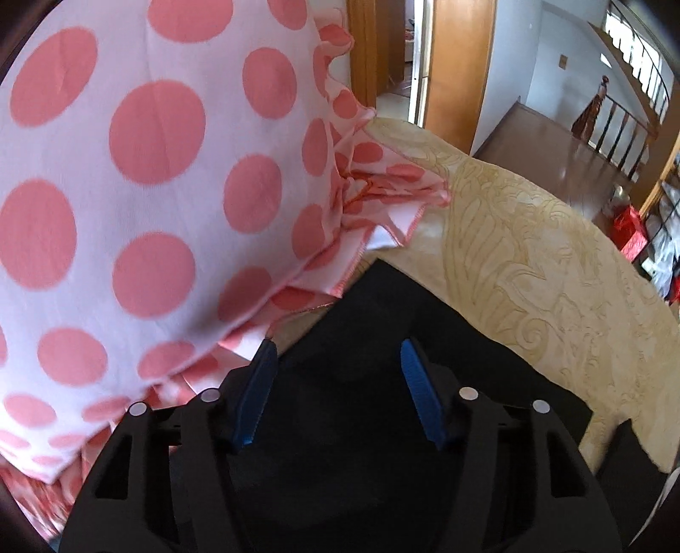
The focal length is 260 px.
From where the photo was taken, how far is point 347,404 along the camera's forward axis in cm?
10.4

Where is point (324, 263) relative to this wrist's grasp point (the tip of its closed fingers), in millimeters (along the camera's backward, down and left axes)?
(-9, -44, 9)

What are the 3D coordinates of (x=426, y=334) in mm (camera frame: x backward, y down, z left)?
(-123, 28, -42)

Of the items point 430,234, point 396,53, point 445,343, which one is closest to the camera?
point 445,343

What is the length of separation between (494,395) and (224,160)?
0.163 meters

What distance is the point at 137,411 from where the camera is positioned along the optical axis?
0.052 m

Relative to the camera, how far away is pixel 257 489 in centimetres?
8.4

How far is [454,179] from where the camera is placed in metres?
0.186

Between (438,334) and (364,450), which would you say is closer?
(364,450)

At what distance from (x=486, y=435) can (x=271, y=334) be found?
0.102 meters

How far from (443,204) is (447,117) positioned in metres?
1.283

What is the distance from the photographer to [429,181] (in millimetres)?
176

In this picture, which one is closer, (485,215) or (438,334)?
(438,334)

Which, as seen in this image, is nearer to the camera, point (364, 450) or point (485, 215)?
point (364, 450)

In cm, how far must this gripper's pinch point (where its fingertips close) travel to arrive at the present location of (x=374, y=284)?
3.8

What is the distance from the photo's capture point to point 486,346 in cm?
11.9

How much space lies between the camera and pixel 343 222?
0.152m

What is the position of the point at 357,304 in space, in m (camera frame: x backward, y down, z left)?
(-0.131, 0.013, -0.009)

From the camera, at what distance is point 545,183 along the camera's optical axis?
1.263 m

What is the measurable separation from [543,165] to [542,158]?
0.400 feet

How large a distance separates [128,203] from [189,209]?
0.027 metres

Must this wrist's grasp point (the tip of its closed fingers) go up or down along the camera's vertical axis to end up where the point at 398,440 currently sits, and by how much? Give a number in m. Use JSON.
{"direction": "down", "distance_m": 0.033}

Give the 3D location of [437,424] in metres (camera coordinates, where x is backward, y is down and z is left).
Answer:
(-0.065, 0.043, -0.029)

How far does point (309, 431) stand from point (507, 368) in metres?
0.103

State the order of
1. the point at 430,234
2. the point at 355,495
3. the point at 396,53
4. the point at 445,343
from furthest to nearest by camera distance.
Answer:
the point at 396,53 → the point at 430,234 → the point at 445,343 → the point at 355,495

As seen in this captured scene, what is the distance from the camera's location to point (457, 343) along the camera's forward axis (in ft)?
0.393

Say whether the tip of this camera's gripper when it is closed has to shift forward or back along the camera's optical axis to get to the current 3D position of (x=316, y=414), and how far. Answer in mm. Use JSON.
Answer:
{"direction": "back", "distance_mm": 26}
